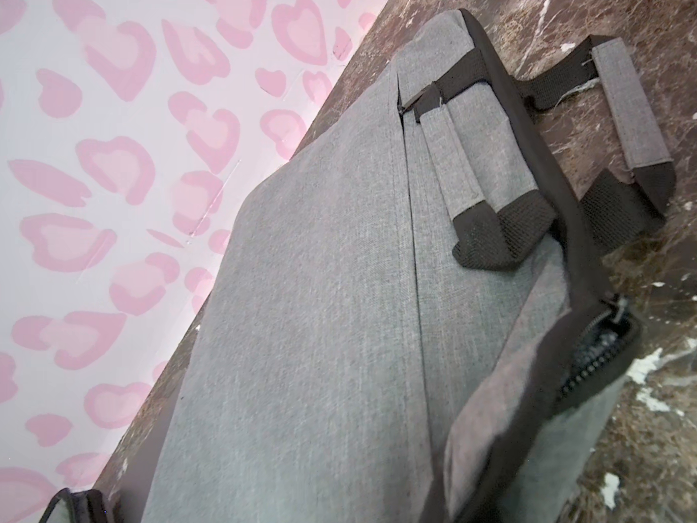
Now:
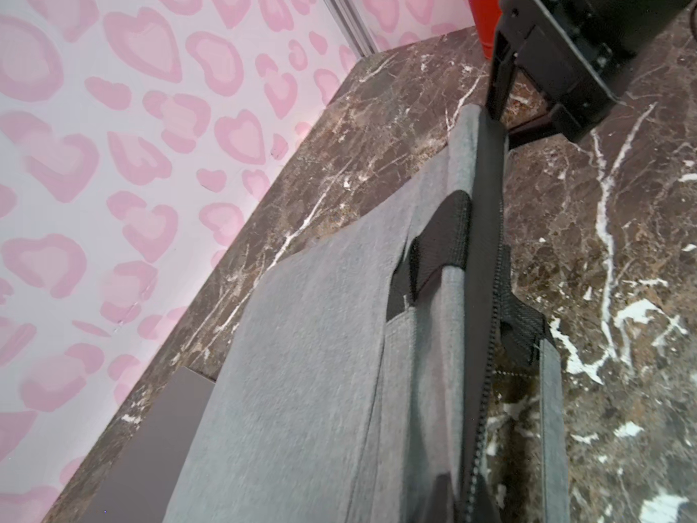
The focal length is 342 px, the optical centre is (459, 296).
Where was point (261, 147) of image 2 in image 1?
[322, 43]
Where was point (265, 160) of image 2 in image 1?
[327, 59]
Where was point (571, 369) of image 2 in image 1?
out of view
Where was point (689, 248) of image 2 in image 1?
out of view
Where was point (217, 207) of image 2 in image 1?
[278, 114]
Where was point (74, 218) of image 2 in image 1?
[138, 119]
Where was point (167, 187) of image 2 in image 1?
[226, 89]
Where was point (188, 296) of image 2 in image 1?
hidden
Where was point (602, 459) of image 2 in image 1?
out of view
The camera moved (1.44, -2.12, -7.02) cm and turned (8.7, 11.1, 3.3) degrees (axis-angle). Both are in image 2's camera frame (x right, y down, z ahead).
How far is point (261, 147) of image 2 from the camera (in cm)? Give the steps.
In image 1: (322, 43)
Lens distortion: small, but non-square pixels can throw off triangulation
Depth by eye ≈ 54.2 cm
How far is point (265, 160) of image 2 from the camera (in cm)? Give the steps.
In image 1: (327, 59)
Lens distortion: small, but non-square pixels can throw off triangulation
Depth by eye ≈ 55.0 cm
